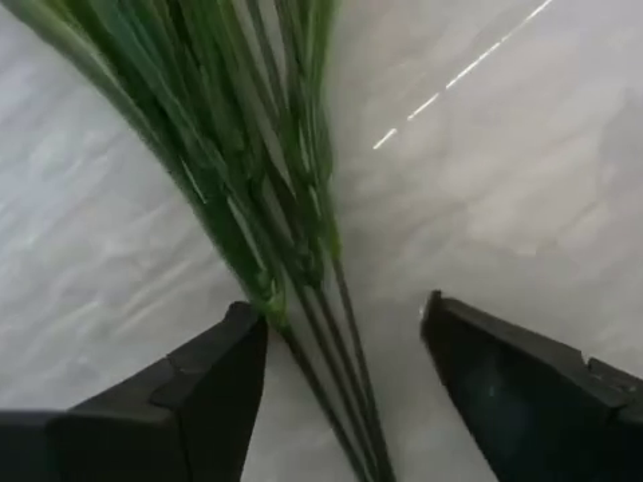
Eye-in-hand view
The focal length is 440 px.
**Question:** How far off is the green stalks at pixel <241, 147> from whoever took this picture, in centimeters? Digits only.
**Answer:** 9.6

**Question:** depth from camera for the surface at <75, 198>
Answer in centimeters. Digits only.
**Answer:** 10.1

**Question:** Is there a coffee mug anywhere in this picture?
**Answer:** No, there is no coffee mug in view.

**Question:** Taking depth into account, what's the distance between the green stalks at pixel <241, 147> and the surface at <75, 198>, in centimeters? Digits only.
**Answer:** 4.1

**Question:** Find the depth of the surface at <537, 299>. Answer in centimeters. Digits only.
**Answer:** 9.8

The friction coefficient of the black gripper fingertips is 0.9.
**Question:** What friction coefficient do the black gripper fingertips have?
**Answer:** It is 0.9.

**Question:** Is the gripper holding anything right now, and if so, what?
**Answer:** It doesn't seem to be gripping anything, as its jaws are open, though the left one is right beside or touching the plant stems.

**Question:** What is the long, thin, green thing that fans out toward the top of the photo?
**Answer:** It looks like a bunch of green plant stalks, similar to grass or wheat.

